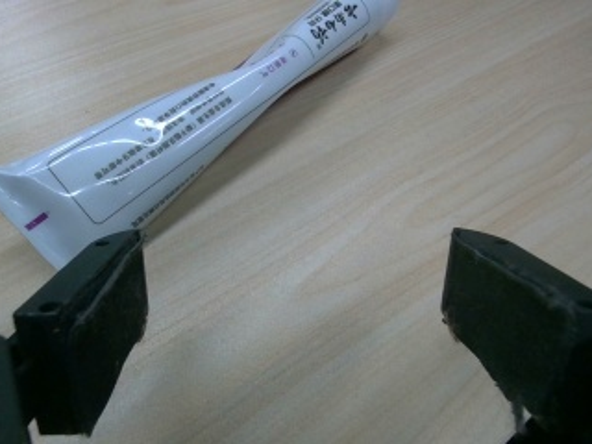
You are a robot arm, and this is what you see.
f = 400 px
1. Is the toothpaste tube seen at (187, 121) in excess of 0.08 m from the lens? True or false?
True
